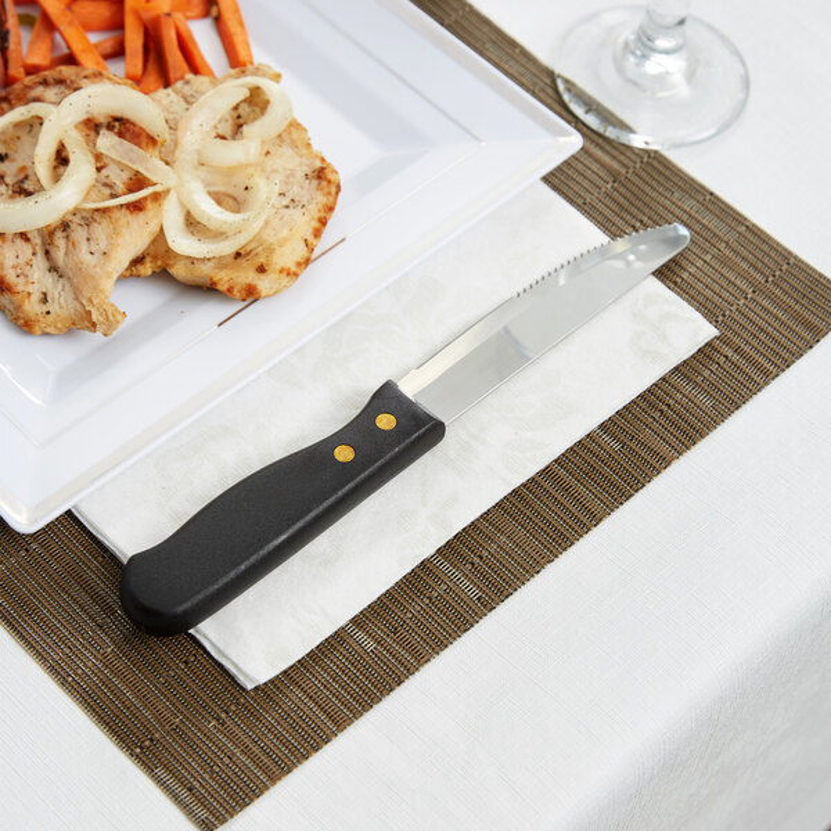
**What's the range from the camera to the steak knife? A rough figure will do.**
I'd estimate 59cm.

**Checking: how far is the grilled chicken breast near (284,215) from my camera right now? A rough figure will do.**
About 64cm.

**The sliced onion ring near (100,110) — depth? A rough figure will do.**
About 63cm from the camera.

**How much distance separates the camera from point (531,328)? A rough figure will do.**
About 64cm.

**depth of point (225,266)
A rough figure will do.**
That's 63cm.

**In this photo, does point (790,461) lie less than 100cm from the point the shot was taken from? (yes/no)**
Yes

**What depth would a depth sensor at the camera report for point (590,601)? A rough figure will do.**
The camera is 59cm from point (590,601).

